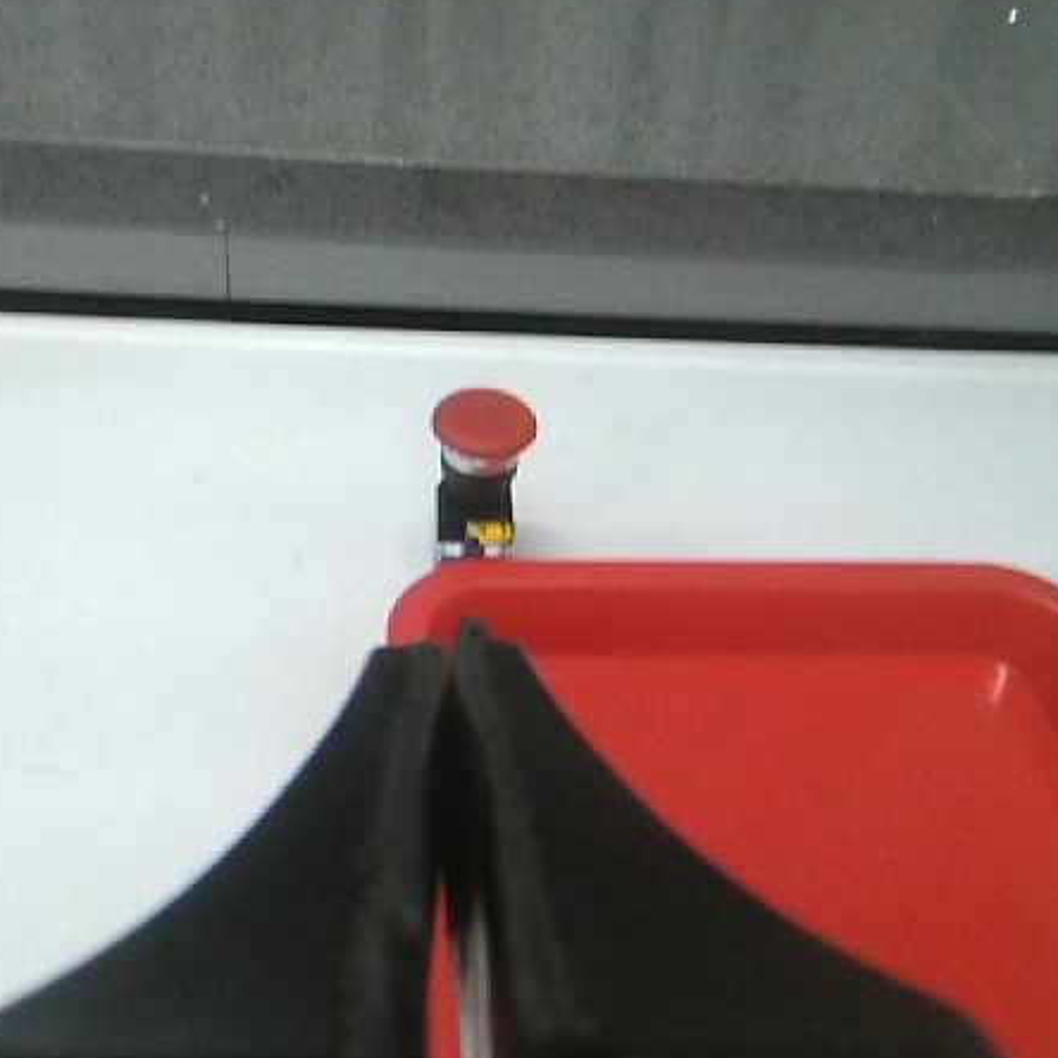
breadth of the red button ... 37 mm
the red button depth ... 420 mm
